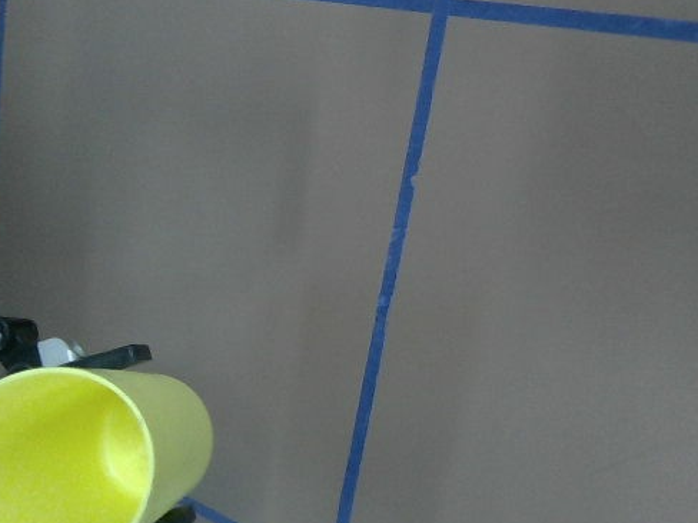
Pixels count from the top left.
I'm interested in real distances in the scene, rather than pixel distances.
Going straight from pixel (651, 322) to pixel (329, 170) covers 21.4 centimetres.
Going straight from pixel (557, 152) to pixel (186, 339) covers 30.9 centimetres.
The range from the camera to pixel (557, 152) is 36.2 centimetres.
